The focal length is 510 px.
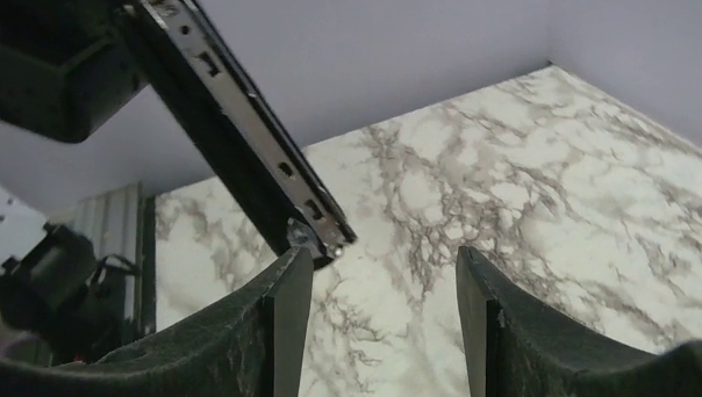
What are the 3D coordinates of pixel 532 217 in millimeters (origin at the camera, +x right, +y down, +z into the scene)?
(222, 23, 595)

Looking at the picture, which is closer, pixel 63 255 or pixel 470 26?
pixel 63 255

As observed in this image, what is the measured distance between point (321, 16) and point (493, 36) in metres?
0.308

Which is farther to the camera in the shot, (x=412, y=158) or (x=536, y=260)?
(x=412, y=158)

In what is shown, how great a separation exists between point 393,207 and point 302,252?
0.528m

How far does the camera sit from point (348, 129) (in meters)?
0.872

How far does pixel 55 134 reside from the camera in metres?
0.299

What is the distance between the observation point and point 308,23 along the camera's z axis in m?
0.748

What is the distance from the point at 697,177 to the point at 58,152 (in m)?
0.869

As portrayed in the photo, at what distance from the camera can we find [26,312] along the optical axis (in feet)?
1.654

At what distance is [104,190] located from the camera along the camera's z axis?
32.13 inches

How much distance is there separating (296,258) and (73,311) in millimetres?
494

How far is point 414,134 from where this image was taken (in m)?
0.784

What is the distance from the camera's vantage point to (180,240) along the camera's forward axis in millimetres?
701

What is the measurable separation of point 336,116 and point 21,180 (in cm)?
46.7

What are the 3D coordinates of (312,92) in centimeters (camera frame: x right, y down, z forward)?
(-6.0, -16.9, 81.2)

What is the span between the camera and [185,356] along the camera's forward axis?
72 millimetres

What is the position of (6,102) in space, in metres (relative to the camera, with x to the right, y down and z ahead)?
(-0.189, -0.053, 0.297)

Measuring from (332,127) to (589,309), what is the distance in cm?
51.8

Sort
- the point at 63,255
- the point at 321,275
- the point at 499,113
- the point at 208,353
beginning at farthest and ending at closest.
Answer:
the point at 499,113, the point at 321,275, the point at 63,255, the point at 208,353

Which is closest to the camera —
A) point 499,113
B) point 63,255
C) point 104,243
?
point 63,255

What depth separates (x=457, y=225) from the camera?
0.610 m

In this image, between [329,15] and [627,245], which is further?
[329,15]
